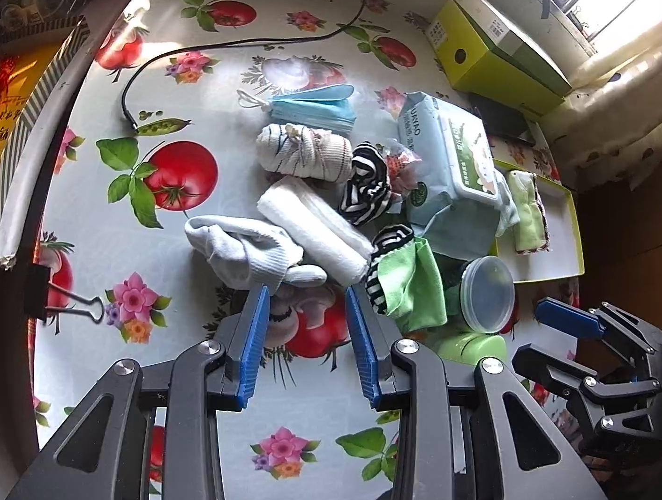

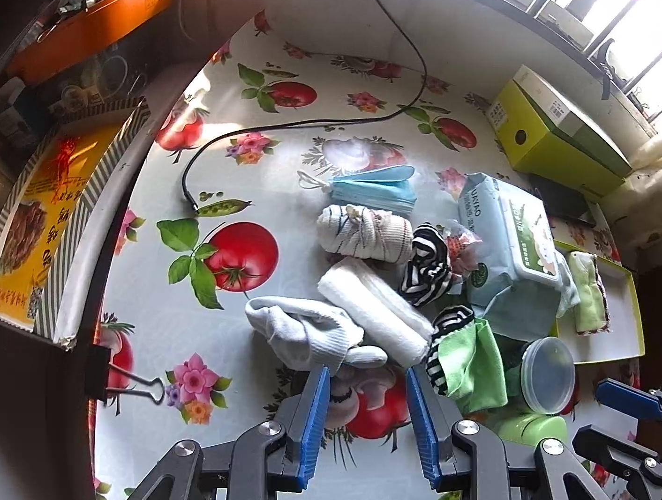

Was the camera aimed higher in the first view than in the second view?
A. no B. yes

A. no

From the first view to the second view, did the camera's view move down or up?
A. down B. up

B. up

